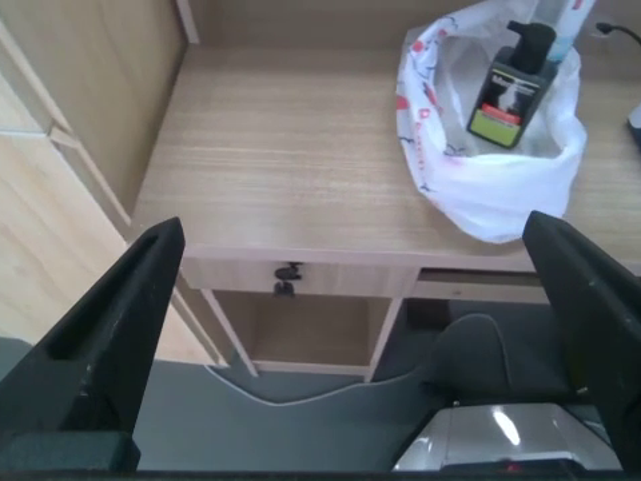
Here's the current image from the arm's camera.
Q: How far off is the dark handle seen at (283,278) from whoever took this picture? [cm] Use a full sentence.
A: The estimated depth of the dark handle seen at (283,278) from the camera is 50.0 cm.
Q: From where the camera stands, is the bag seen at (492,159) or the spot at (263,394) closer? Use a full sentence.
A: The bag seen at (492,159) and the spot at (263,394) differ in depth, and the closer of them is the bag seen at (492,159).
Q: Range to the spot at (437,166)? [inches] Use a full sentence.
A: The camera sees the spot at (437,166) at a depth of 16.1 in.
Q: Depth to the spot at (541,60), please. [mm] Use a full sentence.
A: The depth of the spot at (541,60) is 440 mm.
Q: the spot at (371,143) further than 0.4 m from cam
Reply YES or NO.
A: YES
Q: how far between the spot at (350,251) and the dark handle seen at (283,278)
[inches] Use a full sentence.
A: The 3D distance between the spot at (350,251) and the dark handle seen at (283,278) comes to 3.6 in.
